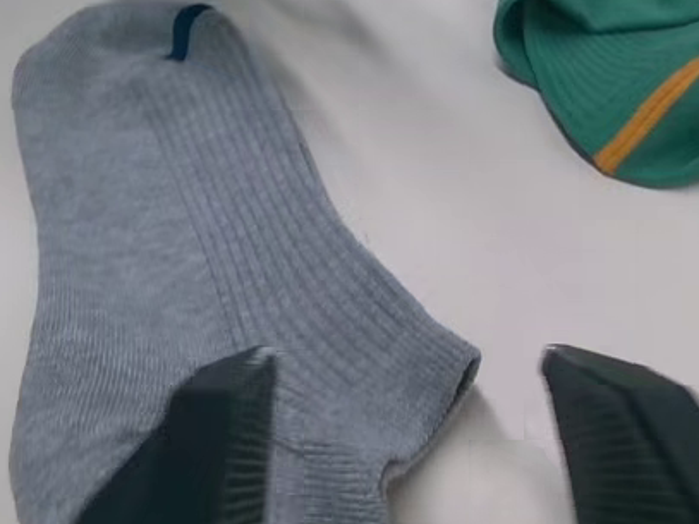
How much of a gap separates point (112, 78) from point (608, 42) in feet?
0.519

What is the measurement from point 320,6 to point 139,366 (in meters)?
0.173

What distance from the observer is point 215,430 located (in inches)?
2.80

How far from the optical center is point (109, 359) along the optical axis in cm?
13.9

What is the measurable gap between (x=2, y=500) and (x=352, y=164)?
0.128 meters

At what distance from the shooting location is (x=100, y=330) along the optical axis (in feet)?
0.471

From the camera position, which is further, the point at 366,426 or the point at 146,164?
the point at 146,164

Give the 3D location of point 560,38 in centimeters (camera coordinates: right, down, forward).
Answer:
(7.1, -7.5, 22.7)

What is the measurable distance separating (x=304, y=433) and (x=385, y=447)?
1.5 centimetres

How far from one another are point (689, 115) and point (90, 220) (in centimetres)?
16.7

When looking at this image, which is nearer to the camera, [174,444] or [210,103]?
[174,444]

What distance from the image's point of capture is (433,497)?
13.9 cm

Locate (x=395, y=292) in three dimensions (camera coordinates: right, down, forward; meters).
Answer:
(0.010, 0.007, 0.147)

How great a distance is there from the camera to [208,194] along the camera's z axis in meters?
0.174

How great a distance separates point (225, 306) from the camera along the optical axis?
0.151 metres

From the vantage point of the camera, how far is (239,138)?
18.9cm

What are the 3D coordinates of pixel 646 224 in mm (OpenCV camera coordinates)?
(83, -11, 187)

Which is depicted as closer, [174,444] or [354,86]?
[174,444]

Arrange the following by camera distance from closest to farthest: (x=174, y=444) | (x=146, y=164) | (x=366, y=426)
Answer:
(x=174, y=444), (x=366, y=426), (x=146, y=164)

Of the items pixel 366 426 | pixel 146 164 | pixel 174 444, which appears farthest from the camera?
pixel 146 164

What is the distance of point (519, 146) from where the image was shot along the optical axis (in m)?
0.207

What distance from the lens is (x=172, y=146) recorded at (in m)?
0.185

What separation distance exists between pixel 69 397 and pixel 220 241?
51 millimetres
